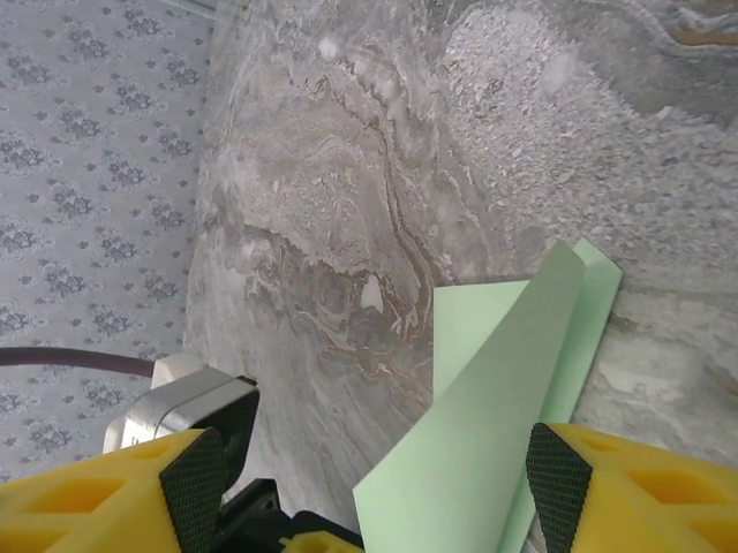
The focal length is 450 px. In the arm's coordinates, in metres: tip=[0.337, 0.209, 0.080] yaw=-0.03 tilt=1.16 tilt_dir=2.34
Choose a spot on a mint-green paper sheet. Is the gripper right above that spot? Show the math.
Mint-green paper sheet: pixel (516, 342)
Going straight down, the gripper lands at: (577, 427)
Error right in the image ≈ -0.002 m
Error up in the image ≈ 0.024 m
Image right, in the arm's axes = (cos(yaw), sin(yaw)) = (cos(-0.03), sin(-0.03)) = (1.000, -0.030)
Image up, in the arm's axes = (-sin(yaw), cos(yaw)) = (0.030, 1.000)
Move = error right × image right + error up × image up = -0.002 × (1.000, -0.030) + 0.024 × (0.030, 1.000) = (-0.001, 0.024) m
Goal = tip + move = (0.337, 0.209) + (-0.001, 0.024) = (0.336, 0.233) m
Distance to move = √((-0.001)² + 0.024²) = 0.024 m
Lined up (within 0.02 m)? 0.024 ≥ 0.02, so no
